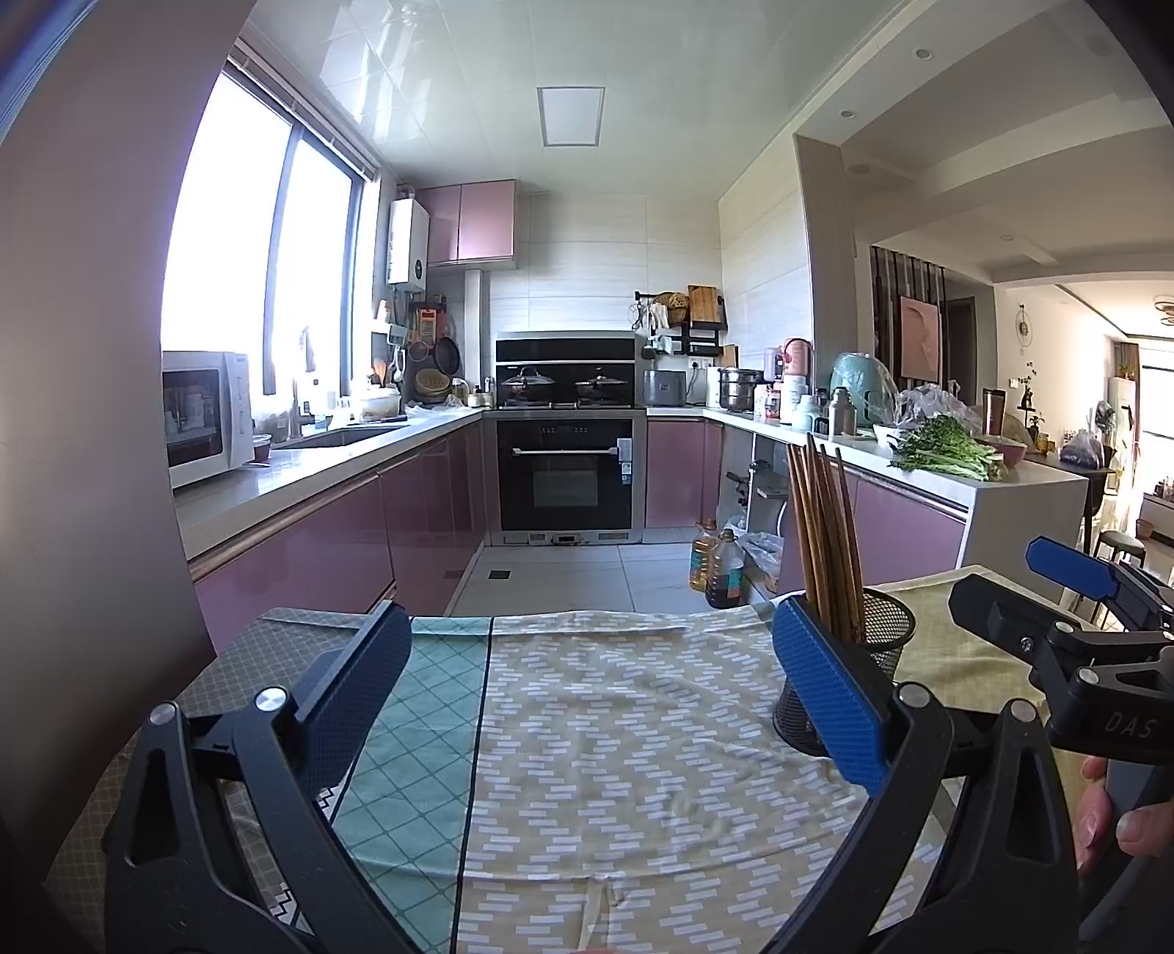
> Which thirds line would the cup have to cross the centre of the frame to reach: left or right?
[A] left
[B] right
[A]
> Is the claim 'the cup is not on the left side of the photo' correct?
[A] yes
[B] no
[A]
